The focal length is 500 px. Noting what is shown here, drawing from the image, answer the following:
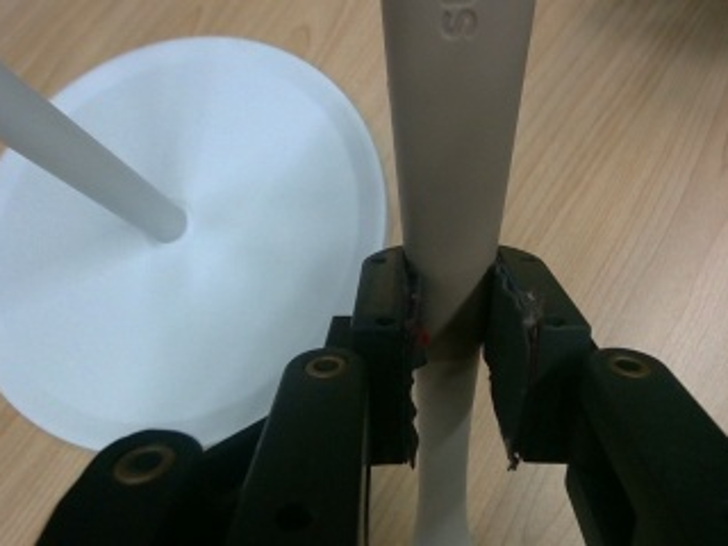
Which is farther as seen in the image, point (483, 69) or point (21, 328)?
point (21, 328)

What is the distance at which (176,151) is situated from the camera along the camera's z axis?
0.26 m

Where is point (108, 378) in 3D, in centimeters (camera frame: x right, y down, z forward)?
(-11.4, 4.8, 23.1)

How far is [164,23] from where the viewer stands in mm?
293

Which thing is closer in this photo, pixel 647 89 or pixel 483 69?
pixel 483 69

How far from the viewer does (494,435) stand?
0.665 ft

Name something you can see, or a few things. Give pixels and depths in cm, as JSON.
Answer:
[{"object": "tabletop", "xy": [717, 171], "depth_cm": 21.4}]

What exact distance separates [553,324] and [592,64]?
21.5 cm

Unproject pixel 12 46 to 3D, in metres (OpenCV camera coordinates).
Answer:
(-0.206, -0.134, 0.307)

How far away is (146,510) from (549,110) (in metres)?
0.24

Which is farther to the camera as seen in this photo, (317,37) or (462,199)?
(317,37)

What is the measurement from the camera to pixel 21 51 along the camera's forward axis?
0.30 metres

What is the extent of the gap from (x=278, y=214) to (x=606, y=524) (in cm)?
19.7

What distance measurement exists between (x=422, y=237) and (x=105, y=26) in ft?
0.98

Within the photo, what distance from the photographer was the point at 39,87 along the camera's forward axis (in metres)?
0.29

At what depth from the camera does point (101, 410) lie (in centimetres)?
22.7

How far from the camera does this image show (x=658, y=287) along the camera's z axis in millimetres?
206

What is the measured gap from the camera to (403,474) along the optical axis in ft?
0.68
